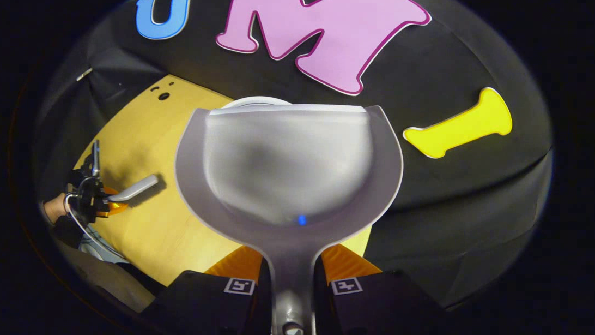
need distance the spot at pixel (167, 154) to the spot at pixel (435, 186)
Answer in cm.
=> About 90.9 cm apart.
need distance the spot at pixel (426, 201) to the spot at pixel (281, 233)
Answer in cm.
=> About 71.6 cm apart.
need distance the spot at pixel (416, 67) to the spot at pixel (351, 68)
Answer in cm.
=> About 12.5 cm apart.
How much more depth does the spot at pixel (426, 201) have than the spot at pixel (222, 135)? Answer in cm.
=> The spot at pixel (426, 201) is 41.1 cm farther back.
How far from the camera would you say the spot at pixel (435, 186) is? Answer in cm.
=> About 46.8 cm from the camera.
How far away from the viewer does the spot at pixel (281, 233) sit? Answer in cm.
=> Roughly 13.2 cm from the viewpoint.
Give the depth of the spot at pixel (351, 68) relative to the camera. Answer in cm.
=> Close to 26.8 cm.
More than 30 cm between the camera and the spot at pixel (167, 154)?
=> yes
